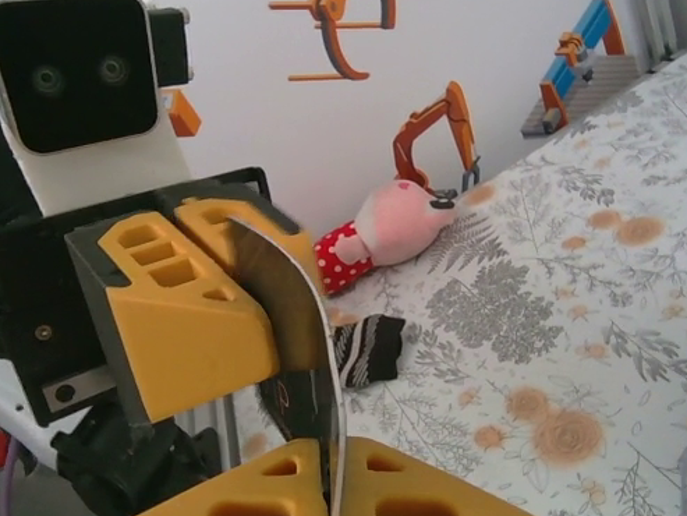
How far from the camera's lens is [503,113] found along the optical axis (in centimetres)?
77.0

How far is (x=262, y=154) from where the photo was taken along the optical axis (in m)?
0.700

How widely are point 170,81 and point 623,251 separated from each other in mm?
444

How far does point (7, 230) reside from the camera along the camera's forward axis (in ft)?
0.499

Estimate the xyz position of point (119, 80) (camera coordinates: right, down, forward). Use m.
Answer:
(-0.066, -0.053, 0.161)

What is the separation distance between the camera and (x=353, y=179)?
748mm

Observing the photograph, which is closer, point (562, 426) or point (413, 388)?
point (562, 426)

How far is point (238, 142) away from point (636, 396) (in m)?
0.512

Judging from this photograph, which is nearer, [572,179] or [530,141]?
[572,179]

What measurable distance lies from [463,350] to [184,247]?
0.393 m

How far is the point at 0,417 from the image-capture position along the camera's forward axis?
39.2 cm

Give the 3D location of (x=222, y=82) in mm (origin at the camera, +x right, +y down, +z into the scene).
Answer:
(-145, -209, 654)

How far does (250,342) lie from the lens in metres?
0.120

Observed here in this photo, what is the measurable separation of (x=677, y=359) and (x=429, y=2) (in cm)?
50.4

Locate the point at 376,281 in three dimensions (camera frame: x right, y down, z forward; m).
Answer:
(0.039, 0.027, 0.654)

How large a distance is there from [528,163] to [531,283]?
22.6 cm

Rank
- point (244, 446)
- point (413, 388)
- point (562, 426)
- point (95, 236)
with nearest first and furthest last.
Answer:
1. point (95, 236)
2. point (562, 426)
3. point (413, 388)
4. point (244, 446)

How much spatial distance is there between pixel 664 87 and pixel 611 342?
408mm

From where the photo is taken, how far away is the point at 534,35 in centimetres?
73.6

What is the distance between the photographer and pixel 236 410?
596 mm

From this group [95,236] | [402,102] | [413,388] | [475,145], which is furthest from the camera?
[475,145]

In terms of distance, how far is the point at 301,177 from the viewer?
727 mm

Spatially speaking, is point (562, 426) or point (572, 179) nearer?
point (562, 426)
